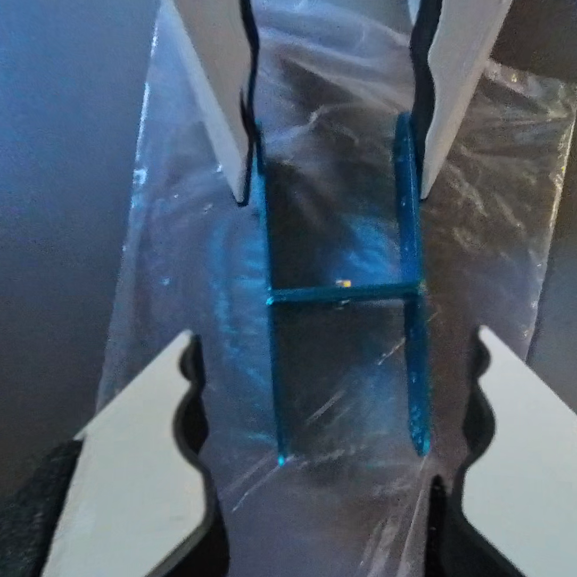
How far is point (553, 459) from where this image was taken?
0.233 feet

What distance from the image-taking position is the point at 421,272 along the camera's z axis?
15.6cm

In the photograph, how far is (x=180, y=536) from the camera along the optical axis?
0.064m

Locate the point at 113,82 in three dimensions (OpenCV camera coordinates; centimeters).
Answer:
(-6.2, -7.1, 18.6)

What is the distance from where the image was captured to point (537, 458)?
0.235 ft

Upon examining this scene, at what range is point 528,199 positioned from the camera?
0.627ft

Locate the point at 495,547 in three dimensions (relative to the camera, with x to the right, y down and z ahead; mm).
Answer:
(32, 40, 56)

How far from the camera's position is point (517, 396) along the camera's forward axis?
0.089 metres

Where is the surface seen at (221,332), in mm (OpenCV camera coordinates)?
(-25, 21, 176)

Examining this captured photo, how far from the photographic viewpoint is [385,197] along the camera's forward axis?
187mm

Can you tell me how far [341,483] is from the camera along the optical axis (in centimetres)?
17.0

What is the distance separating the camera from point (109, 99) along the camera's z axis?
0.609 feet
